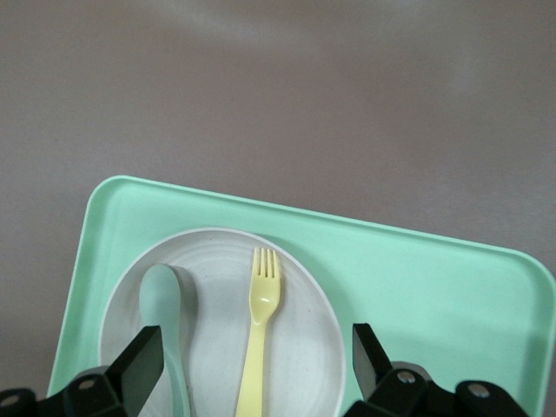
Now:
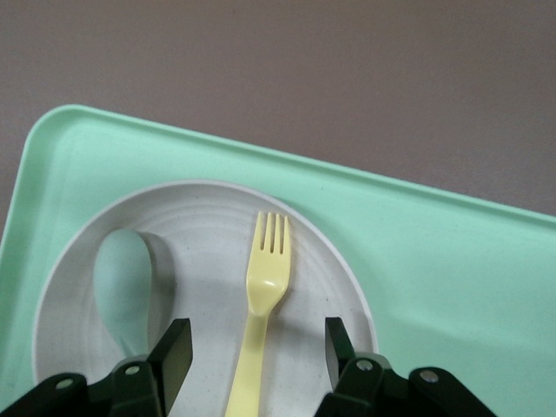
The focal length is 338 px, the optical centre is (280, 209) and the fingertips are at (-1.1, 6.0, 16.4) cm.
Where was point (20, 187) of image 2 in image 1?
[84, 236]
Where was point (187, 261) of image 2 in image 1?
[205, 286]
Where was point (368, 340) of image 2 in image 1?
[337, 339]
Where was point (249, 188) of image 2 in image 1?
[246, 232]
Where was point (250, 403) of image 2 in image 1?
[255, 393]
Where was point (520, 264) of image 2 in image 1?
[454, 278]
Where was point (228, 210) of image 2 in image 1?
[234, 247]
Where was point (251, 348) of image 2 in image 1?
[254, 350]
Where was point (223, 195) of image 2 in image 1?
[229, 236]
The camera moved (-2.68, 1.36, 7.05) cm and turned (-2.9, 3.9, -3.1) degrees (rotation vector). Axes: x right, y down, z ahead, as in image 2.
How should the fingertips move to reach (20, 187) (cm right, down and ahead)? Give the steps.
Same point in image 1: (84, 236)
Lens distortion: small
Corrected for the turn = (84, 236) rotated by (2.9, -3.9, 3.1) degrees = (52, 208)
Disparity in x = 52 - 20 = 32 px
Pixels from centre = 52 - 280 = -228 px
Depth = (focal length * move right - pixels from centre * move ahead) / disparity = (338 * (-2.68) - (-228) * 7.05) / 32 = (-905.84 - (-1607.4)) / 32 = 701.56 / 32 = 21.9 cm
Right of the camera ≈ -17.1 cm
Down from the camera ≈ -1.5 cm
From the fingertips = (right, down, depth) - fingertips = (-17.1, -1.5, 21.9) - (-1.1, 6.0, 16.4) = (-16.0, -7.5, 5.5) cm
Between the fingers? no
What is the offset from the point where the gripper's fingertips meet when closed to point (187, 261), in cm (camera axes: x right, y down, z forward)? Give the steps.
Same point in image 1: (205, 286)
Lens distortion: small
Corrected for the turn = (205, 286) rotated by (2.9, -3.9, 3.1) degrees = (178, 265)
Disparity in x = 178 - 187 = -9 px, too small to triangulate
Estimated depth ≈ 20.9 cm
Right of the camera = (x - centre x) * depth / focal length = (187 - 280) * 20.9 / 338 = -5.8 cm
Down from the camera = (y - centre y) * depth / focal length = (261 - 209) * 20.9 / 338 = 3.2 cm
From the fingertips = (right, down, depth) - fingertips = (-5.8, 3.2, 20.9) - (-1.1, 6.0, 16.4) = (-4.7, -2.8, 4.5) cm
Between the fingers? no
